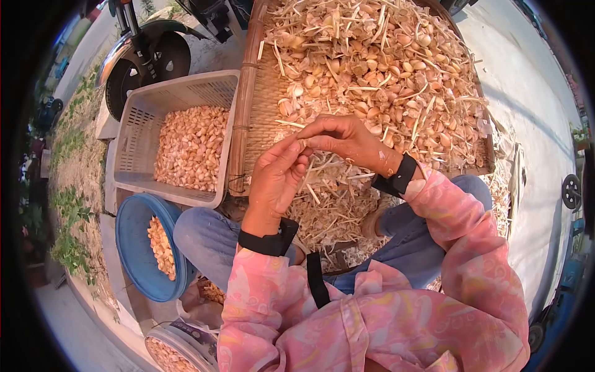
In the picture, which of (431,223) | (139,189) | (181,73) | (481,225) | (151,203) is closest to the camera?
(481,225)

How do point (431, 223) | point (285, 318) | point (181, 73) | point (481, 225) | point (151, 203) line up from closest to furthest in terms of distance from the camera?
point (481, 225) → point (431, 223) → point (285, 318) → point (151, 203) → point (181, 73)

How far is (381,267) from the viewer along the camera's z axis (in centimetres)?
33.8

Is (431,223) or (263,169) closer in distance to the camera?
(263,169)

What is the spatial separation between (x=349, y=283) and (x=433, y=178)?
0.254 m

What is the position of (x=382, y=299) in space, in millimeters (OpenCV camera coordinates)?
(106, 157, 228)

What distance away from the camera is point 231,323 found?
0.218 m

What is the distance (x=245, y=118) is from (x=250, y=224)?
0.211m

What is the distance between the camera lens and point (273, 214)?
25.9 centimetres

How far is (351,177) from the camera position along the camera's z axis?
389mm

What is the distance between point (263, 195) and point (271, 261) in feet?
0.330

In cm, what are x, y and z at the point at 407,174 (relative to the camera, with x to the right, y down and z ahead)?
(13.7, -2.3, 24.0)

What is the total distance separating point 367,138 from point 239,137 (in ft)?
0.789

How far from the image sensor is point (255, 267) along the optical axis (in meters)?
0.248

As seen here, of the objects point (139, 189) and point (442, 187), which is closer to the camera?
point (442, 187)

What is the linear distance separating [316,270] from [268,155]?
0.268 meters

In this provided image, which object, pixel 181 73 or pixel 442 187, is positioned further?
pixel 181 73

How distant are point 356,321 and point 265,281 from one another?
0.144 m

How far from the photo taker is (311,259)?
17.78 inches

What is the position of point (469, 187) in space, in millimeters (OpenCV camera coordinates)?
(296, -7, 260)

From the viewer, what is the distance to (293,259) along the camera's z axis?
0.562m

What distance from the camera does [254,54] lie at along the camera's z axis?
12.30 inches

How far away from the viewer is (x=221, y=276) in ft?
1.100
